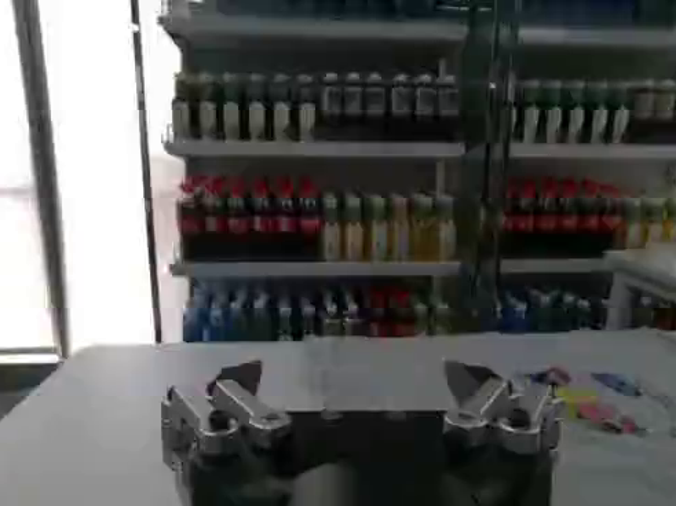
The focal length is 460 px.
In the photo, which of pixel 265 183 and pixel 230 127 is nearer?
pixel 230 127

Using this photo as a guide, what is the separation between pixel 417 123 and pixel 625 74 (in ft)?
3.032

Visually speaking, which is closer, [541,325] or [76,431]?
[76,431]

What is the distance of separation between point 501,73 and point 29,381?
2324 millimetres

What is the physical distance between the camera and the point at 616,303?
51.94 inches

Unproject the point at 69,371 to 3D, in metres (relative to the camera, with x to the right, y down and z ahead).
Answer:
(-0.334, 0.148, 0.552)

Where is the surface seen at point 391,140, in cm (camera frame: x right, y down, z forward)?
(16.5, -34.6, 141.4)

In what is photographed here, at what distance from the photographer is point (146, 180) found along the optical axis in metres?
1.206

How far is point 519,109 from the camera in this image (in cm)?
142.1

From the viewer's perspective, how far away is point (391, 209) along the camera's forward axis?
4.643ft

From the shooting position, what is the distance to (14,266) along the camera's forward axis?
196.0 cm

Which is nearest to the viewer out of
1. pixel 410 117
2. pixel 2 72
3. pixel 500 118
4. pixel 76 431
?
pixel 76 431

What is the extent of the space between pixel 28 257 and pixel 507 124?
1.991 m

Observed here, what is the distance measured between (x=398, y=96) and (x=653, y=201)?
90.0 centimetres

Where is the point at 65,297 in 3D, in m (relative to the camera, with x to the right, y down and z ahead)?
(-1.195, 0.196, 1.951)

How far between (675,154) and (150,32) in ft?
6.166

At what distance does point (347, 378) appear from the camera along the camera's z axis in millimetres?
549

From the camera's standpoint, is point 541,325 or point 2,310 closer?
point 541,325

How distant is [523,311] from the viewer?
4.814 feet

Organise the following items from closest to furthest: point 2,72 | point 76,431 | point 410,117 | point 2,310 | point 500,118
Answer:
point 76,431, point 500,118, point 410,117, point 2,72, point 2,310

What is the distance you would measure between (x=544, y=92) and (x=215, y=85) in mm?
994

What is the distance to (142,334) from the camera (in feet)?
6.694

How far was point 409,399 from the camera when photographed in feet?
1.660
